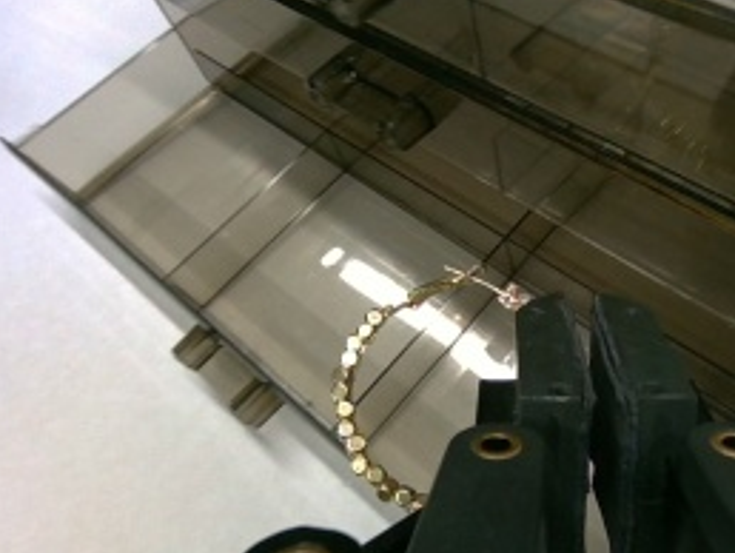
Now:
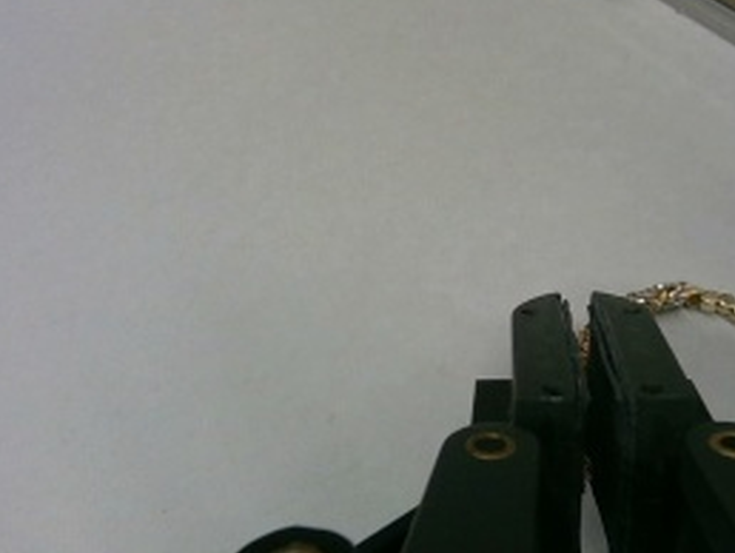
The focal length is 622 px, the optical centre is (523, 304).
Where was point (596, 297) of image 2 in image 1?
on the gripper
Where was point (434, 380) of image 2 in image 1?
out of view
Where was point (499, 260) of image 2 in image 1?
out of view
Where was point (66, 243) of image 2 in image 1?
out of view
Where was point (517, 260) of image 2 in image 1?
out of view
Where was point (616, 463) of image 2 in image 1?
on the gripper
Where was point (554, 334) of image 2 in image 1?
on the gripper
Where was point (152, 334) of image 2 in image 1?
out of view
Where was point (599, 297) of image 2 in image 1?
on the gripper
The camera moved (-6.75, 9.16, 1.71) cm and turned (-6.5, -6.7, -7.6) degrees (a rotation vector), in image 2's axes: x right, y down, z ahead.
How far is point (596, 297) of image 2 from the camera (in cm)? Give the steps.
Same point in image 1: it moves with the camera, so can't triangulate
Depth by eye ≈ 9.7 cm
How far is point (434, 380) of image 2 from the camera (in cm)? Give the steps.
Same point in image 1: out of view, so can't triangulate
Depth by eye ≈ 11.7 cm
